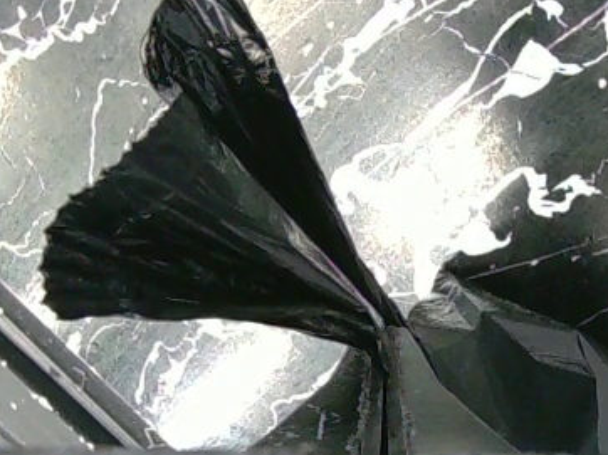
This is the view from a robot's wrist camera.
| the point at [224, 301] depth value | 11 centimeters. |
| sensor-to-point at [425, 412] distance | 9 centimeters. |
| lens-to-point at [313, 209] distance | 11 centimeters. |
| Euclidean the point at [425, 412]–the point at [224, 301] | 4 centimeters. |
